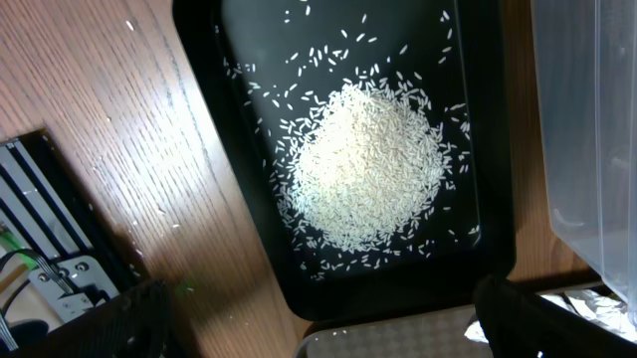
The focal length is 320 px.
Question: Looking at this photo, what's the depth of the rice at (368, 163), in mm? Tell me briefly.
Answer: Along the camera's viewing axis, the rice at (368, 163) is 261 millimetres out.

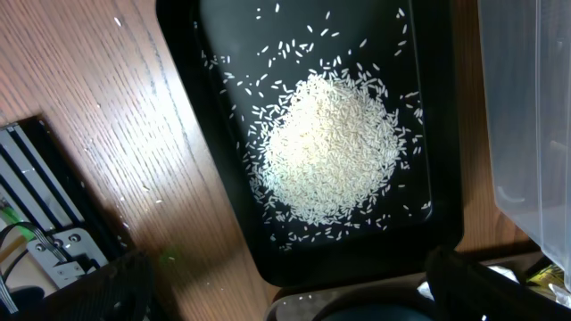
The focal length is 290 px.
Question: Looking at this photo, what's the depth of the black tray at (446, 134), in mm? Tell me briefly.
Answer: Along the camera's viewing axis, the black tray at (446, 134) is 237 millimetres out.

